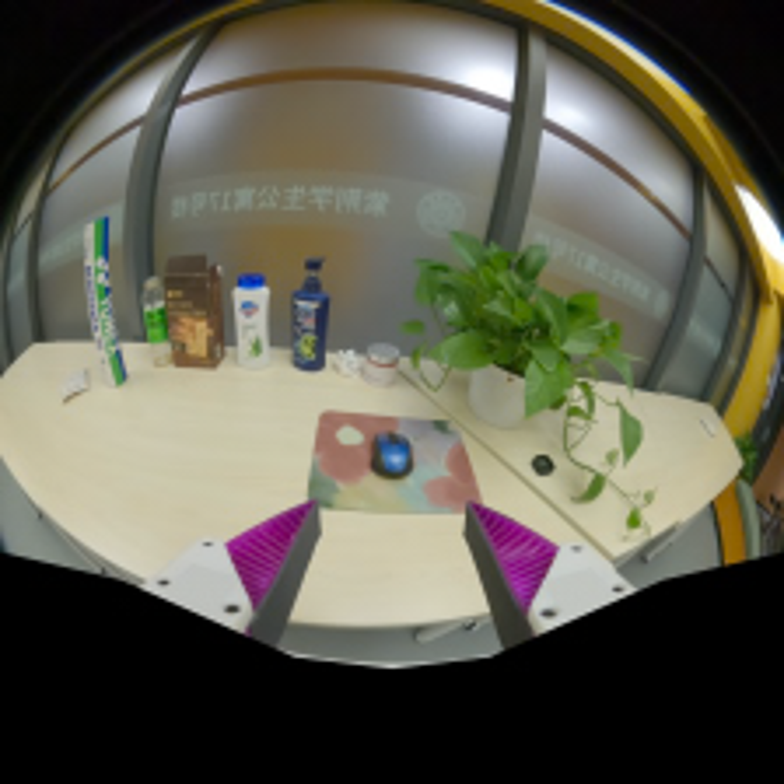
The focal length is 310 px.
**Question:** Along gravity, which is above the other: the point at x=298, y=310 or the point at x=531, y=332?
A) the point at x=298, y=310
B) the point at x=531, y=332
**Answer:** B) the point at x=531, y=332

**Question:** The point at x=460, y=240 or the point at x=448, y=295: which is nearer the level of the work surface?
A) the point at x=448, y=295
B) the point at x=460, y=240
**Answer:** A) the point at x=448, y=295

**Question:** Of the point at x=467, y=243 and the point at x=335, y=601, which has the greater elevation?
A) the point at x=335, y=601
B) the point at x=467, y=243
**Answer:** B) the point at x=467, y=243

